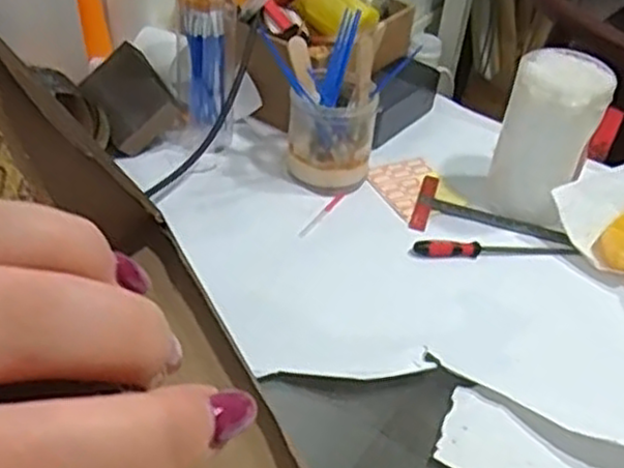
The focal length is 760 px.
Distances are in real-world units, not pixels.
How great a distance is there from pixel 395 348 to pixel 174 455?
46.9 cm

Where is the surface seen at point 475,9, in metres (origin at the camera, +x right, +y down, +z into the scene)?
(0.365, -0.500, 1.701)

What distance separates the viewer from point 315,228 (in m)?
0.69

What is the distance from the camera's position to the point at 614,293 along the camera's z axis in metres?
0.66

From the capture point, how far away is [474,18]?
5.601 feet

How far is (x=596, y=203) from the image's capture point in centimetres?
69.1

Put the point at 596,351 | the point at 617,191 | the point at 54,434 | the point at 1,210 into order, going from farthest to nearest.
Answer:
the point at 617,191 > the point at 596,351 > the point at 1,210 > the point at 54,434

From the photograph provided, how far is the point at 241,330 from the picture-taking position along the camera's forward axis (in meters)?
0.58

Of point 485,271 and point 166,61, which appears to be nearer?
point 485,271

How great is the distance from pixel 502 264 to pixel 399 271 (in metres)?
0.10

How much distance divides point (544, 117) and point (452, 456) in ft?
1.02

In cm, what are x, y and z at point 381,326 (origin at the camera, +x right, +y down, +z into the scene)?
(5.5, 7.4, 60.5)

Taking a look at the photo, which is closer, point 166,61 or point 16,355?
point 16,355

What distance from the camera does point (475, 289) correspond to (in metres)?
0.64

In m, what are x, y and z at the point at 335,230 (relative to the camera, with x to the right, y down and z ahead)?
(0.022, -0.003, 0.688)

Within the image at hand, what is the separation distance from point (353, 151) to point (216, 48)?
0.16m

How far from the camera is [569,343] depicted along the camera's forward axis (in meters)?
0.61

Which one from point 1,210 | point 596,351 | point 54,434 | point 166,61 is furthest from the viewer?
point 166,61

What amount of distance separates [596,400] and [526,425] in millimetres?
65

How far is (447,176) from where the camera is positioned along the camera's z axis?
779 mm

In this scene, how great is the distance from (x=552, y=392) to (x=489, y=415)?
5.8 cm

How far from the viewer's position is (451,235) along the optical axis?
2.271ft
